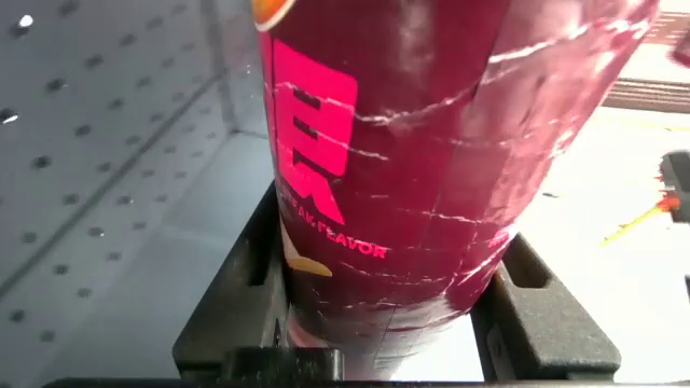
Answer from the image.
From where the picture was taken, the spot at (180, 72) is about 207 mm away.
In this image, the depth of the spot at (223, 124) is roughly 277 mm.
How much farther the spot at (84, 60) is than the spot at (560, 321) from the camera: 71 mm.
The distance from the camera to the spot at (442, 326) is 87 mm.
